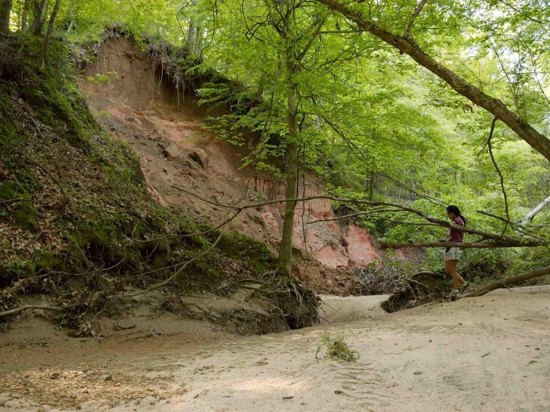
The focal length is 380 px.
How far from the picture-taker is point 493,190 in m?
13.2

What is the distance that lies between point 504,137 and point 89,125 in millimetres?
9729

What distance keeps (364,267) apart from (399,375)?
1234 cm

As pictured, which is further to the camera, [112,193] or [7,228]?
[112,193]

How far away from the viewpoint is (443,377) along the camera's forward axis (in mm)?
2994

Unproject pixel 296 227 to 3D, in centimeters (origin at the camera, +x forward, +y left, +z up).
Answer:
(1532, -89, -88)

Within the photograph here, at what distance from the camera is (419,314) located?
20.7 feet

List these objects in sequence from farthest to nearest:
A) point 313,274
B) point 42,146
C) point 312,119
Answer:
1. point 313,274
2. point 312,119
3. point 42,146

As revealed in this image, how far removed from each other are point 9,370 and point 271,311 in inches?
197

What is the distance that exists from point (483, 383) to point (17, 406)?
3.43 meters

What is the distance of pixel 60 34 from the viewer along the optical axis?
11775 mm

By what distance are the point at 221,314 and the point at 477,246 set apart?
4649 mm

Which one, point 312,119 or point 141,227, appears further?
point 312,119

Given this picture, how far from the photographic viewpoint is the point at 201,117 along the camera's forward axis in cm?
1633

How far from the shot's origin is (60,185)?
659 centimetres

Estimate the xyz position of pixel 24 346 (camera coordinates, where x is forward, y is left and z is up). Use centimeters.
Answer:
(472, 302, -170)

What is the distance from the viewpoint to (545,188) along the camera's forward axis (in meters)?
14.5

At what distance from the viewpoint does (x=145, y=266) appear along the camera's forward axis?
7.13m

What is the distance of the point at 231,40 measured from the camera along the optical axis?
28.6 feet

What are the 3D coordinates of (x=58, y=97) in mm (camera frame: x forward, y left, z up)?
(8944, 4951, 2500)

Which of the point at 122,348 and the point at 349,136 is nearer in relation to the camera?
the point at 122,348

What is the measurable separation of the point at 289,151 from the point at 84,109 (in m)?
5.42

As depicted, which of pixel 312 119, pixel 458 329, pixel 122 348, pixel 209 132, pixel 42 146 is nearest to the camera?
pixel 458 329
